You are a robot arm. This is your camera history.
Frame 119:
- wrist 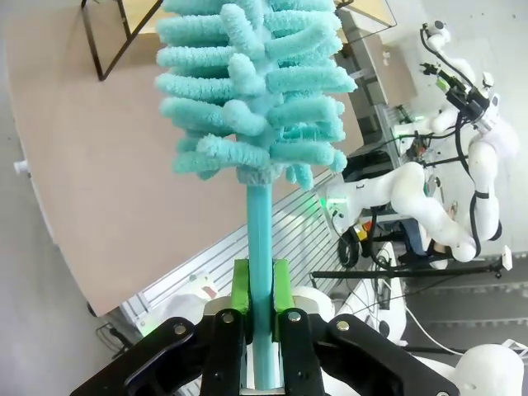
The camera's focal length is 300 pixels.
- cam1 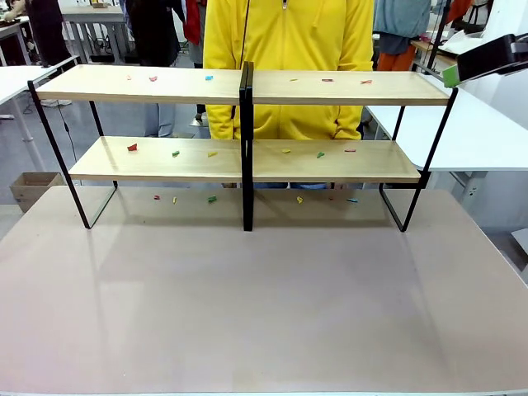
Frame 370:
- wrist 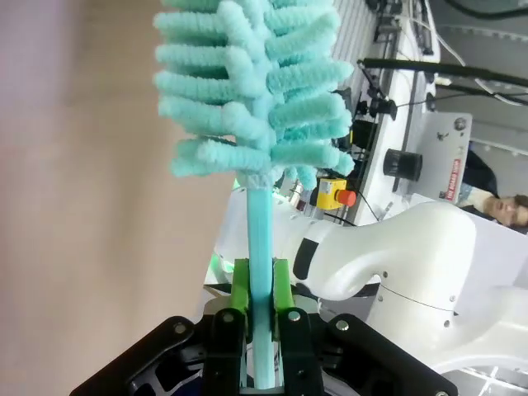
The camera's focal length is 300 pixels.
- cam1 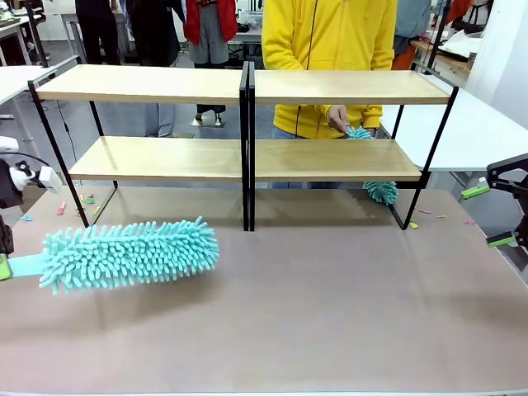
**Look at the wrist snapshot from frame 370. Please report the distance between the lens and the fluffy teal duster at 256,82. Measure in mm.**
Approximately 90 mm.

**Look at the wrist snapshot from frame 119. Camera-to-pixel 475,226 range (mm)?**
That's 857 mm.

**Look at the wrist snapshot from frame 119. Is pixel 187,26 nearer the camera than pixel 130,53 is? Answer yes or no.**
Yes

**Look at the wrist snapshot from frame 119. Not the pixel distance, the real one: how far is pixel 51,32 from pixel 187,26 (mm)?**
Best guess: 571 mm.

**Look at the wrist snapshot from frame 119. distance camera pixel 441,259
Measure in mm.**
The camera is 2315 mm from pixel 441,259.

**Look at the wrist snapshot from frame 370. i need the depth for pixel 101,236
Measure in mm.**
It's about 228 mm away.

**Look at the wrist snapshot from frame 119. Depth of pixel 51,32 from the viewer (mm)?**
About 410 mm from the camera.

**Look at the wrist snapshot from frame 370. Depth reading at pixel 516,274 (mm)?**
It's 535 mm away.

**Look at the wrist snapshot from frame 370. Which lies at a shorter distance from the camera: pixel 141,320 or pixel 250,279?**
Pretty sure it's pixel 250,279.

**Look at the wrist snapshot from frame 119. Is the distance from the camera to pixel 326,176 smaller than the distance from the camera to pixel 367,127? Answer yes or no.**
Yes

